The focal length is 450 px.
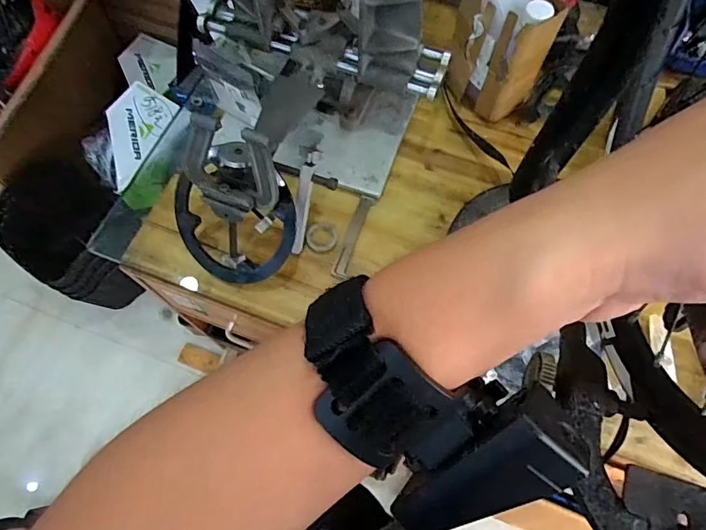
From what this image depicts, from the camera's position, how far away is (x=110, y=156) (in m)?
1.206

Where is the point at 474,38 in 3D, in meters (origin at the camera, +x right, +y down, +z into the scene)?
(0.175, -0.325, 0.648)

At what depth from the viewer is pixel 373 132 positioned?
72.6 centimetres

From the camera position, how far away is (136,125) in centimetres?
121.3

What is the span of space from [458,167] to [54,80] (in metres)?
1.176

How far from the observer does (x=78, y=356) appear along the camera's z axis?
1552 mm

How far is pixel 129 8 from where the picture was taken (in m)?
1.424

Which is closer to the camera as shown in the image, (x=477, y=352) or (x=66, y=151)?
(x=477, y=352)

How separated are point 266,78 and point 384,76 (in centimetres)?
16.8

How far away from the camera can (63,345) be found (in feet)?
4.981

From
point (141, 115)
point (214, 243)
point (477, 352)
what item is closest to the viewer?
point (477, 352)

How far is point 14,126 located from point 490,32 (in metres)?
1.188

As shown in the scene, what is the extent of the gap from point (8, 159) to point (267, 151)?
107.7 cm

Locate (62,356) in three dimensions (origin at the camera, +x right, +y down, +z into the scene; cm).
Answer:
(-97.4, 30.5, 151.8)

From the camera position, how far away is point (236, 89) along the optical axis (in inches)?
26.04

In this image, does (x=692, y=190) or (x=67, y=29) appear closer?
(x=692, y=190)

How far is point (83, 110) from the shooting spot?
1319 millimetres

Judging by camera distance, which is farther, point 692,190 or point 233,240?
point 233,240

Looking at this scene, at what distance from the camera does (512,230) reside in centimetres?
12.3

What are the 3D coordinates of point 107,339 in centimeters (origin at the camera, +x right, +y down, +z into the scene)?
(-89.1, 27.1, 164.0)

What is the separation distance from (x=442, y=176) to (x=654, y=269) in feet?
1.985

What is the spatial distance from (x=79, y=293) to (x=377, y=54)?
3.729 ft

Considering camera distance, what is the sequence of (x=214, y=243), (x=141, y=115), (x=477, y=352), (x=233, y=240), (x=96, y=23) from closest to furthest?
(x=477, y=352) < (x=233, y=240) < (x=214, y=243) < (x=141, y=115) < (x=96, y=23)
